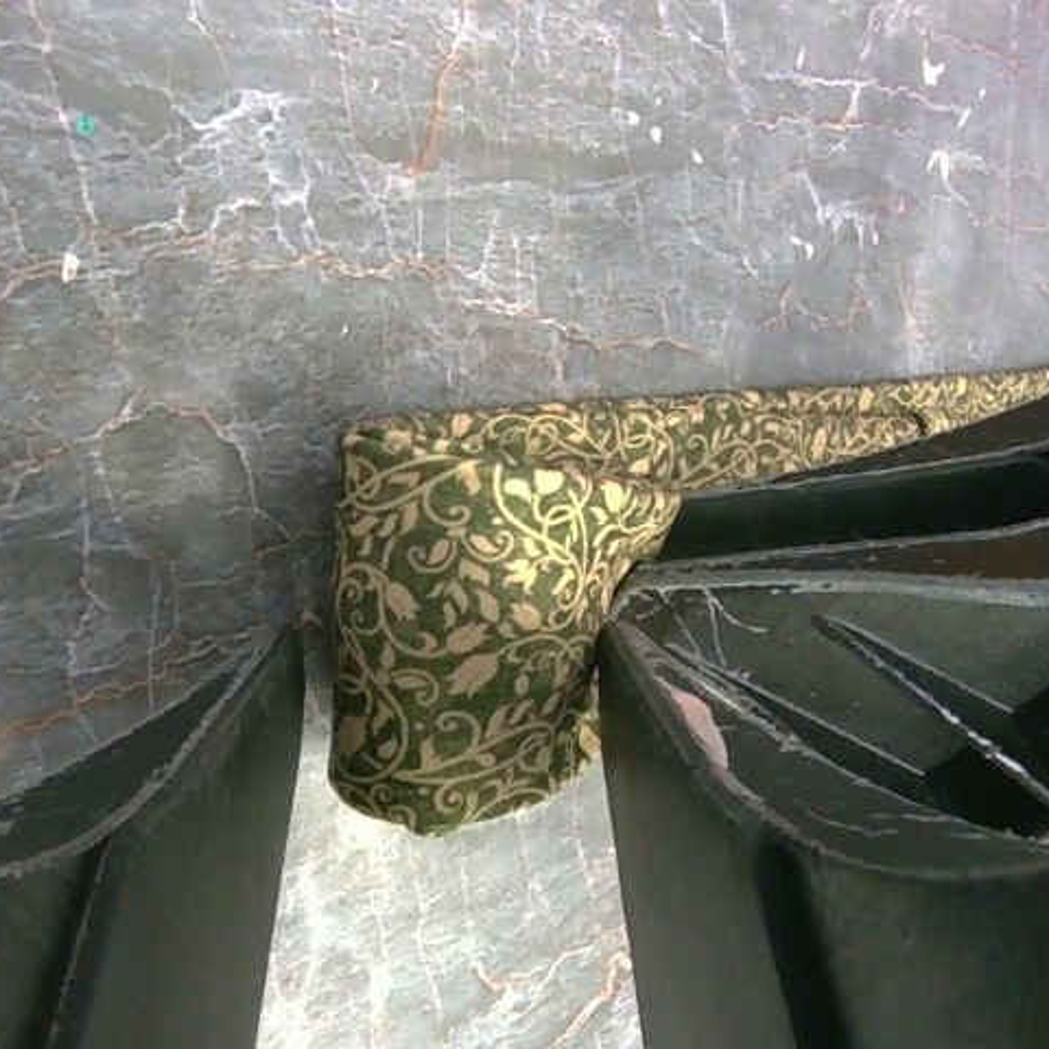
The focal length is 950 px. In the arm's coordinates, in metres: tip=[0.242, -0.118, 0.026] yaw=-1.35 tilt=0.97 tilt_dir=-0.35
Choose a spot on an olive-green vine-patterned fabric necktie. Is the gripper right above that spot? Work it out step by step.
Olive-green vine-patterned fabric necktie: at (510, 503)
Where the gripper would land: (446, 645)
Error right in the image ≈ -0.007 m (measured in the arm's xy plane; from this camera angle, the point appears right of the landing spot)
Error up in the image ≈ 0.025 m
Image right, in the arm's axes = (cos(yaw), sin(yaw)) = (cos(-1.35), sin(-1.35)) = (0.219, -0.976)
Image up, in the arm's axes = (-sin(yaw), cos(yaw)) = (0.976, 0.219)
Move = error right × image right + error up × image up = -0.007 × (0.219, -0.976) + 0.025 × (0.976, 0.219) = (0.023, 0.012) m
Target = tip + move = (0.242, -0.118) + (0.023, 0.012) = (0.265, -0.106) m
Distance to move = √(0.023² + 0.012²) = 0.026 m
Lined up (within 0.02 m)? 0.026 ≥ 0.02, so no
